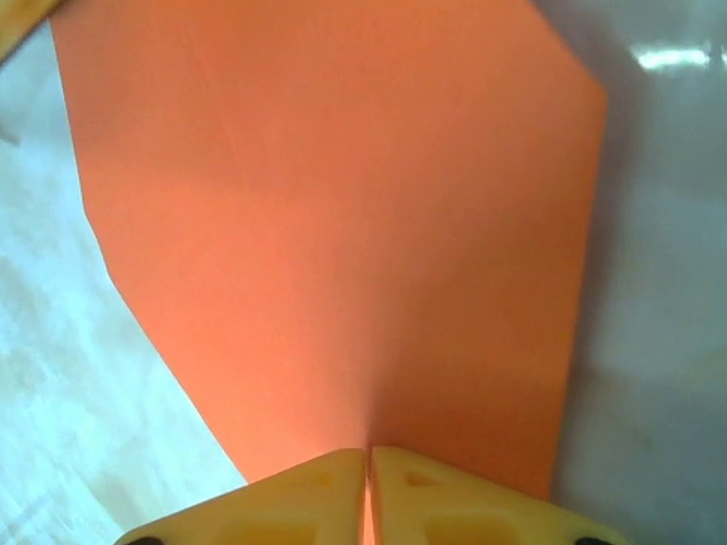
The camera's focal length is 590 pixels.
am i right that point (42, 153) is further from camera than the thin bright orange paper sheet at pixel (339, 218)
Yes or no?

yes

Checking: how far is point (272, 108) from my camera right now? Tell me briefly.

Estimated at 8.3 centimetres.

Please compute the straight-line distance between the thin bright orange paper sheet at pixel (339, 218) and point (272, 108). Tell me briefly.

roughly 1.9 centimetres

